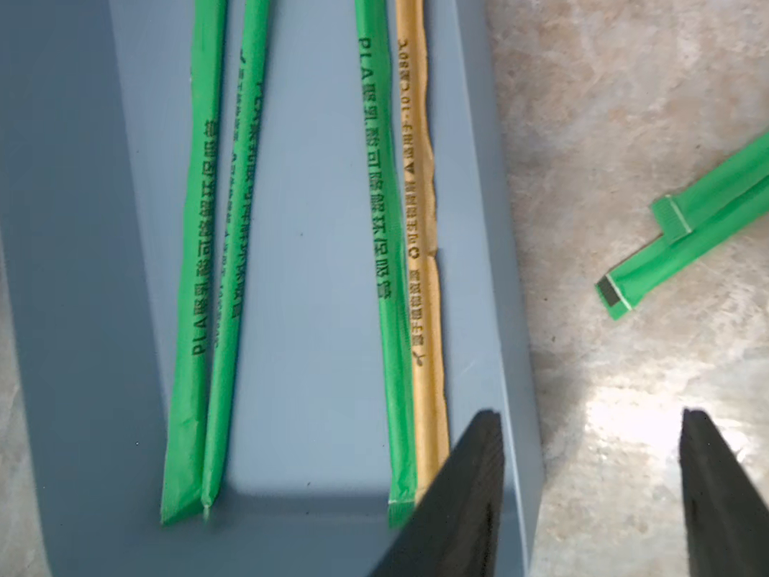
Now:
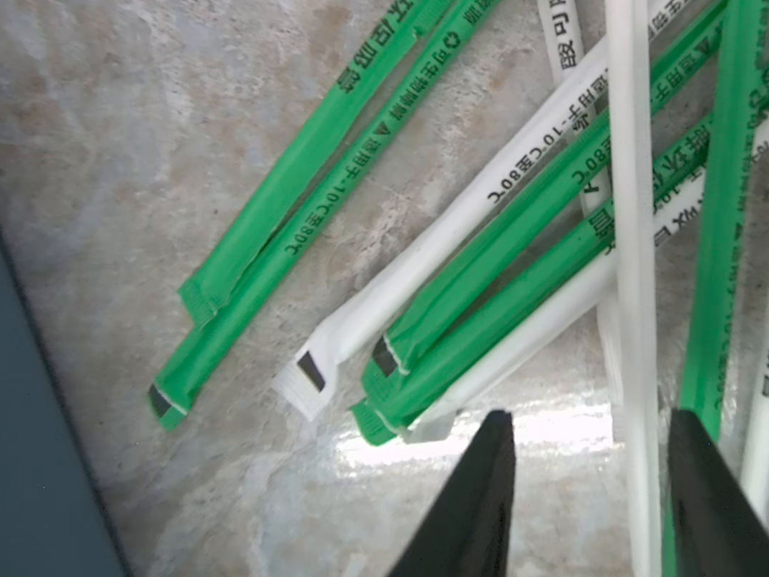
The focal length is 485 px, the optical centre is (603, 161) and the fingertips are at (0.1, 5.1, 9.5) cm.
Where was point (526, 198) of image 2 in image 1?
out of view
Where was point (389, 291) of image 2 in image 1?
out of view
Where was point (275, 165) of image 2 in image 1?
out of view
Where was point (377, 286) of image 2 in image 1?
out of view
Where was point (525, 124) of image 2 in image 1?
out of view
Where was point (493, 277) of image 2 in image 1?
out of view
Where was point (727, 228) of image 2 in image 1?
out of view
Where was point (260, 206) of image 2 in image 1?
[759, 150]
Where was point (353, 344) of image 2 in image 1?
out of view
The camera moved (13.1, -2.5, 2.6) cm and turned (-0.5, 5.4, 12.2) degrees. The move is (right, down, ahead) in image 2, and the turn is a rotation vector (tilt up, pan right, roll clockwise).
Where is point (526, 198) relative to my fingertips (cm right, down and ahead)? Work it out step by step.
In image 1: out of view, so can't triangulate
Depth by eye ~ 12.4 cm
Right of the camera = (x - centre x) * depth / focal length = (526 - 603) * 12.4 / 485 = -2.0 cm
Down from the camera = (y - centre y) * depth / focal length = (198 - 161) * 12.4 / 485 = 0.9 cm
From the fingertips = (right, down, depth) - fingertips = (-2.0, 0.9, 12.4) - (0.1, 5.1, 9.5) = (-2.1, -4.2, 2.9) cm
Between the fingers? no
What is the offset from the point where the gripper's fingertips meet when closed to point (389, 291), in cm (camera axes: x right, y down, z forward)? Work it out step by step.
In image 1: out of view, so can't triangulate
Depth by eye ~ 12.6 cm
Right of the camera ~ -5.5 cm
Down from the camera ~ 3.2 cm
From the fingertips = (right, down, depth) - fingertips = (-5.5, 3.2, 12.6) - (0.1, 5.1, 9.5) = (-5.6, -1.9, 3.1) cm
Between the fingers? no
